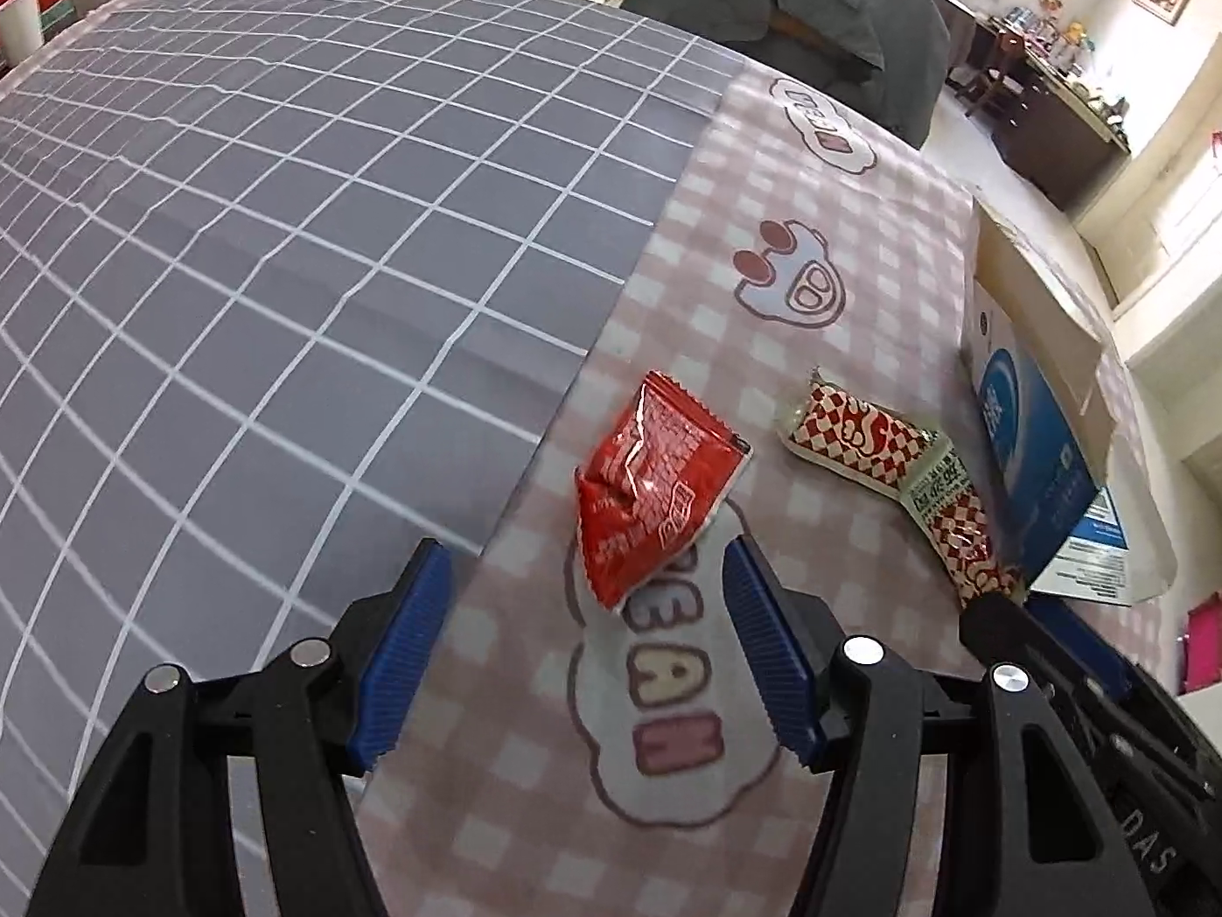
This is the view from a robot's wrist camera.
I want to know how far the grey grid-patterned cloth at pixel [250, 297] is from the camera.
The range from the camera to the grey grid-patterned cloth at pixel [250, 297] is 14.8 centimetres.
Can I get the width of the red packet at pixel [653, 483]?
Measured across, the red packet at pixel [653, 483] comes to 3.4 centimetres.
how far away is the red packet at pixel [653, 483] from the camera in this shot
The distance from the camera to the red packet at pixel [653, 483] is 13.2 centimetres.
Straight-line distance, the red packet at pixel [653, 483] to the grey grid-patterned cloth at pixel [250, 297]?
The Euclidean distance from the red packet at pixel [653, 483] to the grey grid-patterned cloth at pixel [250, 297] measures 13.7 centimetres.
